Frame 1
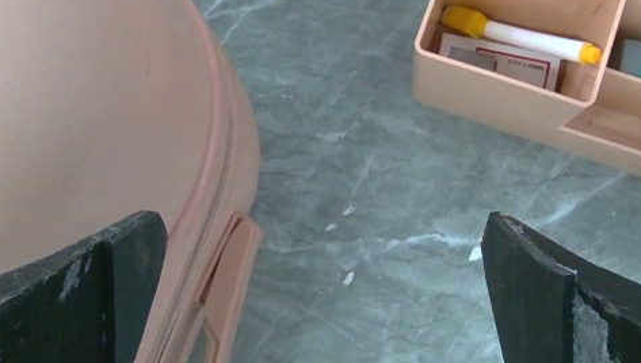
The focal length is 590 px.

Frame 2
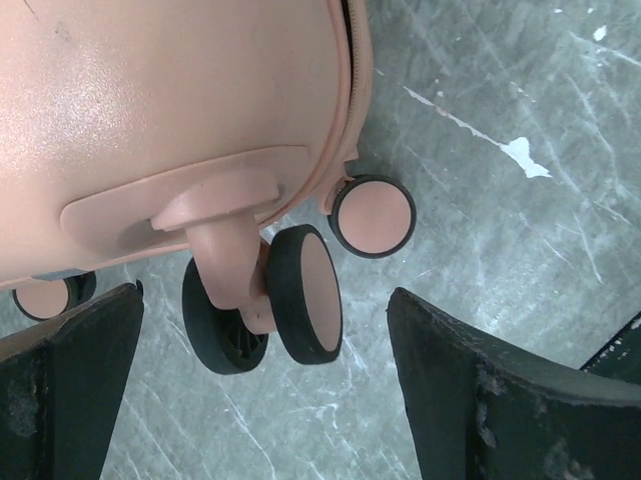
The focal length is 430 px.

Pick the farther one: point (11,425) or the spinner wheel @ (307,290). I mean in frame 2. spinner wheel @ (307,290)
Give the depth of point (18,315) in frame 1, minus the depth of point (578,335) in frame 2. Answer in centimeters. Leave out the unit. -23.5
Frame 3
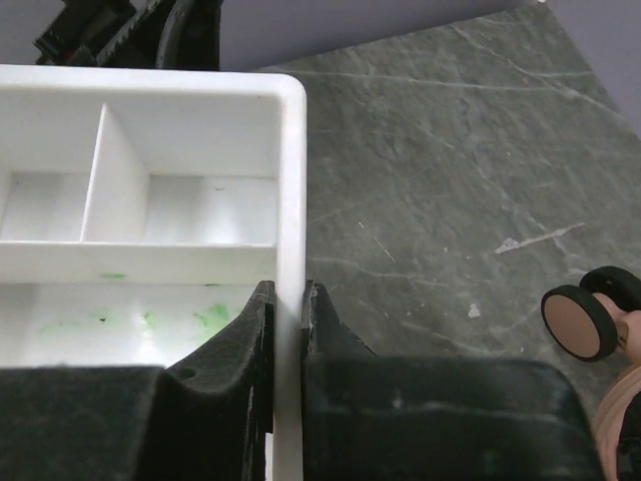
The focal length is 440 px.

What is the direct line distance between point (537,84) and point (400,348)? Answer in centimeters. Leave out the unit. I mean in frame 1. 16.9
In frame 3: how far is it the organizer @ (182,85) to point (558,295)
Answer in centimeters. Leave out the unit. 28.1
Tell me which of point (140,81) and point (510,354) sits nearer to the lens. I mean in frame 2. point (510,354)
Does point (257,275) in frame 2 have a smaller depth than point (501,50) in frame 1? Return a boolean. true
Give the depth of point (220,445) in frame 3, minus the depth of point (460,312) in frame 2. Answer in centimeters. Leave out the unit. -28.7
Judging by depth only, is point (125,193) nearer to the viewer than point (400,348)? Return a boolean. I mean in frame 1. true
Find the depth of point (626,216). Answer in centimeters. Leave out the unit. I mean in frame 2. 30.1
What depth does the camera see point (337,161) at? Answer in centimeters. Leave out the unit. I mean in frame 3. 44.8
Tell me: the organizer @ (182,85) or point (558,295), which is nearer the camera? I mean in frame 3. organizer @ (182,85)
